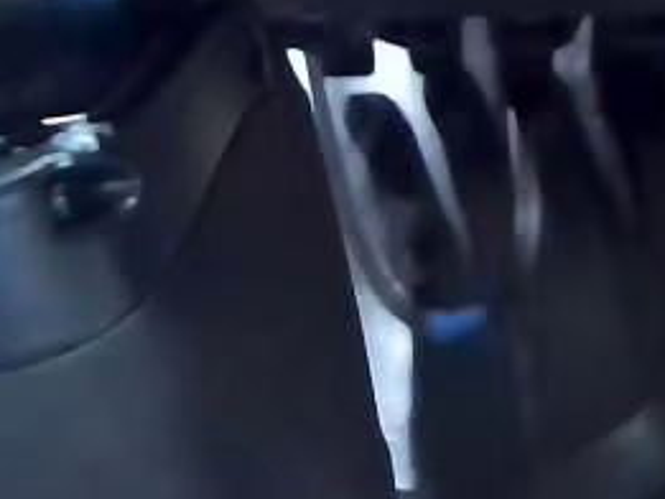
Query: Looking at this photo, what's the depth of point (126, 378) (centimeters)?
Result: 5.2 cm
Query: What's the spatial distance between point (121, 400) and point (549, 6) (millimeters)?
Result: 51 mm
